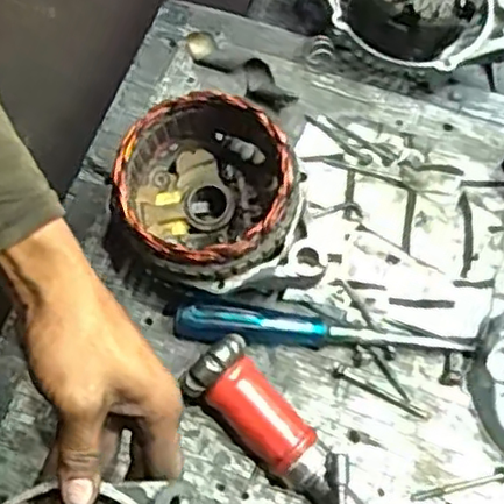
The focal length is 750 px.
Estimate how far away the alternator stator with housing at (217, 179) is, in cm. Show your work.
Edges: (110, 199), (306, 201)
Physical span parallel to the image plane: about 13.2 cm
Apparent span = sqrt((306 - 110)^2 + (201 - 199)^2) = 196 px
Depth = focal length * physical span / apparent span = 750 * 13.2 / 196 = 50.5 cm
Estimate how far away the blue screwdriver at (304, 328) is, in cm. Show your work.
Edges: (172, 328), (471, 345)
Physical span parallel to the image plane: about 20.6 cm
Apparent span = sqrt((471 - 172)^2 + (345 - 328)^2) = 299 px
Depth = focal length * physical span / apparent span = 750 * 20.6 / 299 = 51.7 cm
